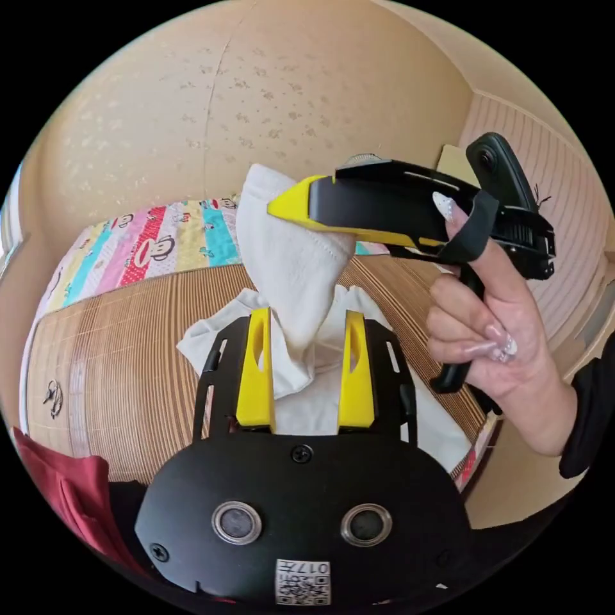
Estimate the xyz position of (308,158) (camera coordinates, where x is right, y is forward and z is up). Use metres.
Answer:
(-0.015, 1.060, 1.173)

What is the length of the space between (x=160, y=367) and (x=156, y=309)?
0.190m

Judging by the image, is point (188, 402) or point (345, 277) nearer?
point (188, 402)

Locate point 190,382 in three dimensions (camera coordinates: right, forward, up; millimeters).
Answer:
(-264, 329, -150)

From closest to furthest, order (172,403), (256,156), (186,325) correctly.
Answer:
(172,403)
(186,325)
(256,156)

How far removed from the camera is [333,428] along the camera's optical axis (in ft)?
1.127

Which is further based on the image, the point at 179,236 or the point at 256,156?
the point at 256,156

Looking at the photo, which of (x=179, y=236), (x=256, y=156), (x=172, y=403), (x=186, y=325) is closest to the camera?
(x=172, y=403)

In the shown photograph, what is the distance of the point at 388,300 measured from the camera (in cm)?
69.8

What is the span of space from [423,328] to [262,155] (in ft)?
4.598

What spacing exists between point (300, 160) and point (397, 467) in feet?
5.118

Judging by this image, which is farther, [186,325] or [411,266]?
[411,266]

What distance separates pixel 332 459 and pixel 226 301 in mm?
528

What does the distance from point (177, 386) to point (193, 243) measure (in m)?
0.604

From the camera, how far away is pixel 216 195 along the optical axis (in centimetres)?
98.3

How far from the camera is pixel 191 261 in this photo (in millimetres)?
572

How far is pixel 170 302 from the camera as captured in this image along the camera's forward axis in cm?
44.0

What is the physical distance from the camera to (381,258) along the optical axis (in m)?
0.945

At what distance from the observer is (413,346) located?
22.29 inches

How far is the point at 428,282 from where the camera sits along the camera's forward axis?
91.8 centimetres

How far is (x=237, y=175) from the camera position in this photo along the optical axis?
0.955 metres

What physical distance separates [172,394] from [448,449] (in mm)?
685

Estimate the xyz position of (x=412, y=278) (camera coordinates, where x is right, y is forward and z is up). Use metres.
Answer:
(0.561, 0.887, 0.194)
